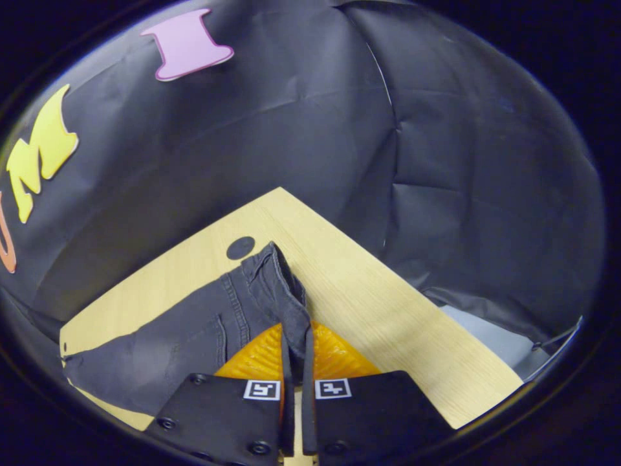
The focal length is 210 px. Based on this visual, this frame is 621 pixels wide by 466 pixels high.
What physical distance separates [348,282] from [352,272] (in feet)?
0.046

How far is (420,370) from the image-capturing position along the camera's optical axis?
107 millimetres

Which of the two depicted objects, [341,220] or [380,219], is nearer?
[341,220]

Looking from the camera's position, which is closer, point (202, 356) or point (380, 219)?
point (202, 356)

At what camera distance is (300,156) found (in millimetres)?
464

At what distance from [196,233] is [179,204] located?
0.086 meters

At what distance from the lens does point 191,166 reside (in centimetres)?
35.4

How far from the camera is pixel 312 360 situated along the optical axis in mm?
80

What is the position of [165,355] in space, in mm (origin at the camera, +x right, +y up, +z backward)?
(-157, -154, -148)

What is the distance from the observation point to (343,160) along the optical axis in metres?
0.505

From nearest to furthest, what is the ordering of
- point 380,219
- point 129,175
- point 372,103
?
point 129,175 → point 372,103 → point 380,219

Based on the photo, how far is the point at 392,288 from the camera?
0.179 metres

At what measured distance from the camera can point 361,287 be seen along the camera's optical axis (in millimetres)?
194

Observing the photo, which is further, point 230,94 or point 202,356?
point 230,94

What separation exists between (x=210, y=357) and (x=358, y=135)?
580mm

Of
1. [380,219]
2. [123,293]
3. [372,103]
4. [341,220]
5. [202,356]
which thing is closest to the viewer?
[202,356]

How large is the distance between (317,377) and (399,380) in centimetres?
3.4

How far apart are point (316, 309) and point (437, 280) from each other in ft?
2.731

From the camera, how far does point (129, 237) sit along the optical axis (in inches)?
13.22

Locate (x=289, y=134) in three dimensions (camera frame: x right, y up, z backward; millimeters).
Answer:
(-44, 257, -425)

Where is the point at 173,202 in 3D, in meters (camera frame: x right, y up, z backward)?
(-0.288, 0.077, -0.368)

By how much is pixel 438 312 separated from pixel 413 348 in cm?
4.1

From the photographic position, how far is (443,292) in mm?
786
